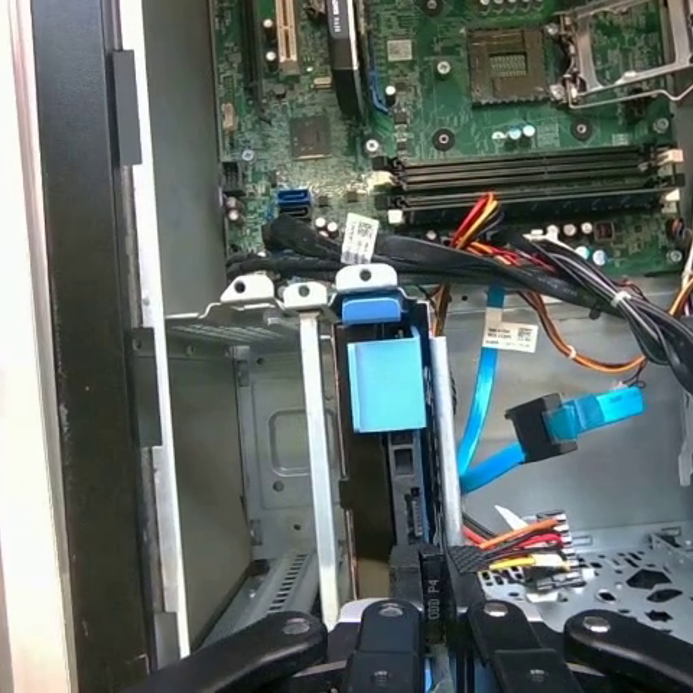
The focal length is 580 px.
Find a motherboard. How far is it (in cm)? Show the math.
Position in the image: (389, 111)
Endpoints: (220, 137), (672, 137)
Apparent size = 672 - 220 = 452 px
Real size: about 24.4 cm
Depth = focal length * real size / apparent size = 580 * 24.4 / 452 = 31.3 cm
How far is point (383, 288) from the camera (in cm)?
16.4
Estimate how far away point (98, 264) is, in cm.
14.8
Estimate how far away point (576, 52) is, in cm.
30.3
